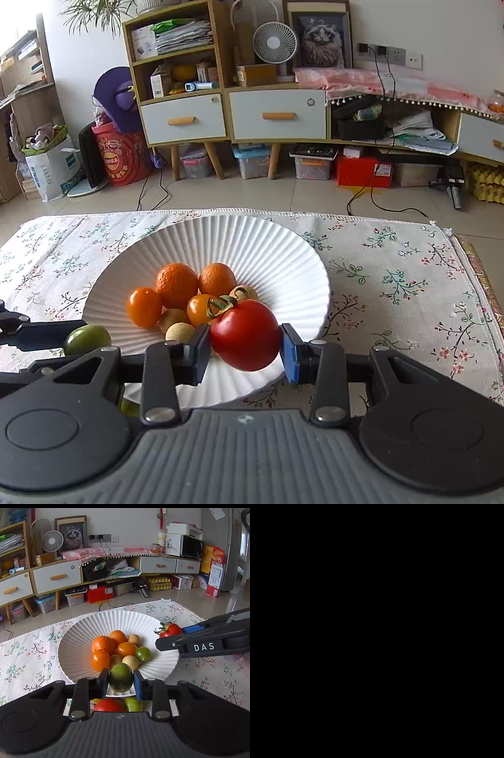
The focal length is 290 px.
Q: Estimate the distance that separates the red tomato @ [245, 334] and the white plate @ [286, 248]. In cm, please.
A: My estimate is 15.5 cm.
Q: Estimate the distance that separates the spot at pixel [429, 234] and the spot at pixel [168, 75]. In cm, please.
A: My estimate is 119.0 cm.
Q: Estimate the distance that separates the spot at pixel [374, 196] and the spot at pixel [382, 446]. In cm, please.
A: My estimate is 113.0 cm.
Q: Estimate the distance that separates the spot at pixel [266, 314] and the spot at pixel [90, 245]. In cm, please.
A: My estimate is 33.9 cm.
